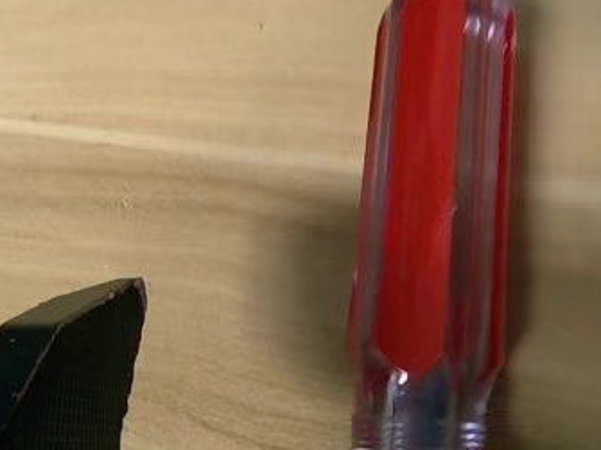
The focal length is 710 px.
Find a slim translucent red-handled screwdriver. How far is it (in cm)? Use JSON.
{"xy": [431, 255], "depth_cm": 10.3}
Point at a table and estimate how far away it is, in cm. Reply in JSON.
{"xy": [20, 6], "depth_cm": 17.4}
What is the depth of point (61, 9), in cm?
16.8
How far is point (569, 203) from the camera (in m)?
0.112
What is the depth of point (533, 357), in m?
0.111
